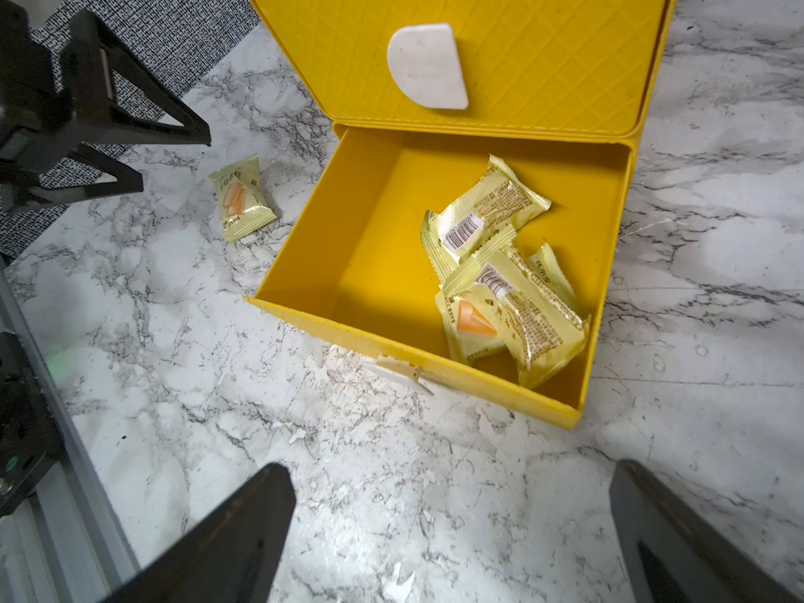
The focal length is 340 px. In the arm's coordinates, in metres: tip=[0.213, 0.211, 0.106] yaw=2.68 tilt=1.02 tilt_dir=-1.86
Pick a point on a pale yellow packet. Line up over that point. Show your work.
Pale yellow packet: at (246, 212)
Going straight down, the gripper lands at: (502, 494)
Gap right in the image ≈ -0.223 m
Gap up in the image ≈ 0.216 m
Image right, in the arm's axes = (cos(yaw), sin(yaw)) = (cos(2.68), sin(2.68)) = (-0.895, 0.445)
Image up, in the arm's axes = (-sin(yaw), cos(yaw)) = (-0.445, -0.895)
Move = gap right × image right + gap up × image up = -0.223 × (-0.895, 0.445) + 0.216 × (-0.445, -0.895) = (0.103, -0.293) m
New position = tip + move = (0.213, 0.211) + (0.103, -0.293) = (0.316, -0.082) m
Length of the move = √(0.103² + (-0.293)²) = 0.311 m
Lined up already (within 0.02 m)? 0.311 ≥ 0.02, so no
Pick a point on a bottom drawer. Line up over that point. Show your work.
Bottom drawer: at (350, 283)
Going straight down, the gripper lands at: (502, 494)
Gap right in the image ≈ -0.106 m
Gap up in the image ≈ 0.133 m
Image right, in the arm's axes = (cos(yaw), sin(yaw)) = (cos(2.68), sin(2.68)) = (-0.895, 0.445)
Image up, in the arm's axes = (-sin(yaw), cos(yaw)) = (-0.445, -0.895)
Move = gap right × image right + gap up × image up = -0.106 × (-0.895, 0.445) + 0.133 × (-0.445, -0.895) = (0.036, -0.166) m
New position = tip + move = (0.213, 0.211) + (0.036, -0.166) = (0.249, 0.045) m
Length of the move = √(0.036² + (-0.166)²) = 0.170 m
Lined up already (within 0.02 m)? 0.170 ≥ 0.02, so no
